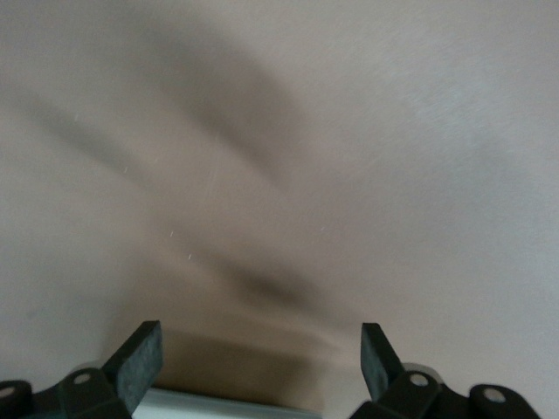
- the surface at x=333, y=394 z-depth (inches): 15.8
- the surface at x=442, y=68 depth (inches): 7.5
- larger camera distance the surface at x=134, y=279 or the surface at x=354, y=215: surface at x=134, y=279
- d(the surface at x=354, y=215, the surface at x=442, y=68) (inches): 4.3
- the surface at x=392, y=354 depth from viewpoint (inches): 4.8
